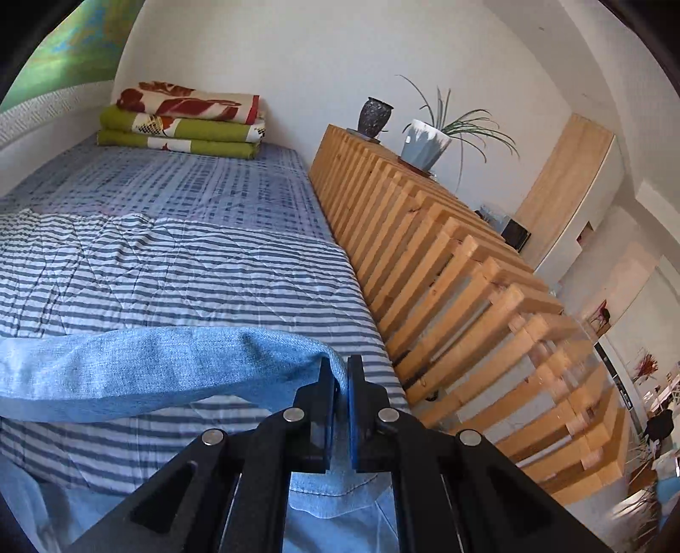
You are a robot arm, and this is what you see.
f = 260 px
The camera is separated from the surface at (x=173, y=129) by 31.2 inches.
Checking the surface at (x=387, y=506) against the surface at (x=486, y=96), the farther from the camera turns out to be the surface at (x=486, y=96).
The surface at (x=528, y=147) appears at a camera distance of 66.0 inches.
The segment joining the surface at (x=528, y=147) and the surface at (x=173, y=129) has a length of 105.7 inches.
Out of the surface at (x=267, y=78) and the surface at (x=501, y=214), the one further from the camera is the surface at (x=501, y=214).
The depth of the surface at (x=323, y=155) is 40.2 inches.
